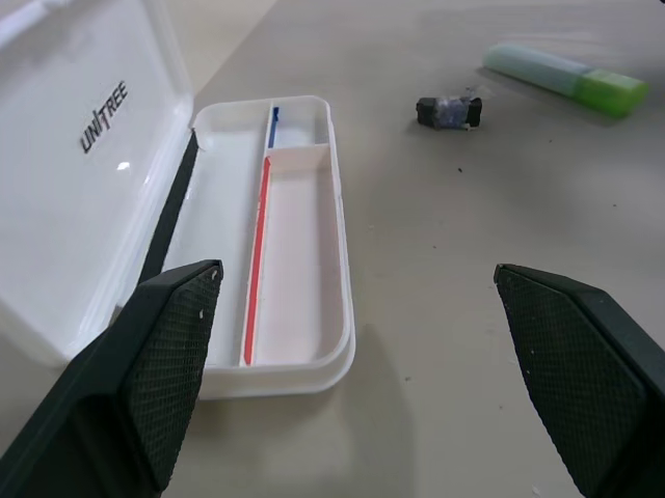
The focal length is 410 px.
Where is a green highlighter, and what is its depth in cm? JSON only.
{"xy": [613, 93], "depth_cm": 24.8}
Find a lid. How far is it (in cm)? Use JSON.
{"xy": [96, 93], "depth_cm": 16.0}
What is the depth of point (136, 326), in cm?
6.6
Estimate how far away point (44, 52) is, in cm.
13.0
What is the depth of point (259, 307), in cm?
17.2
